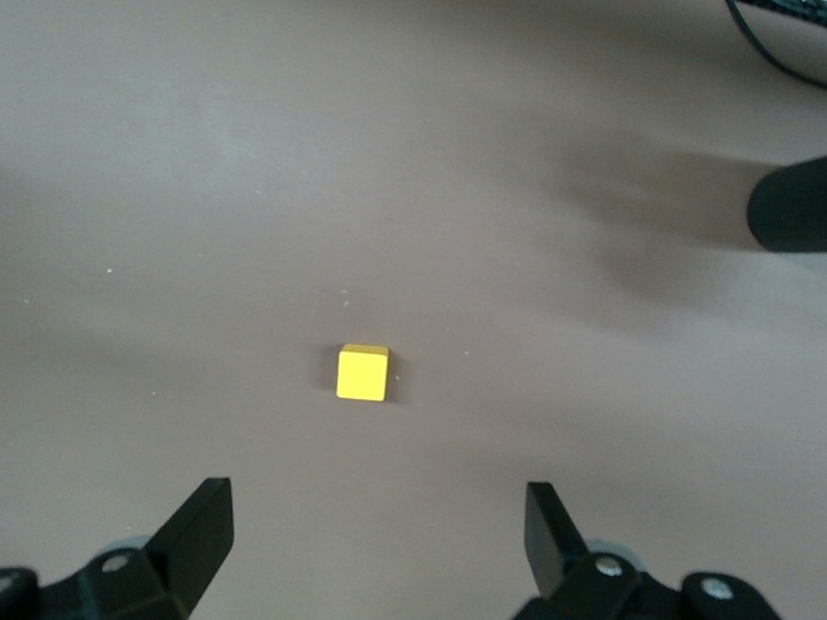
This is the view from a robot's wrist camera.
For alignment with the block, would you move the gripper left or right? Left.
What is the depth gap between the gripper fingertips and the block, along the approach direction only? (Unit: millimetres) 354 millimeters.
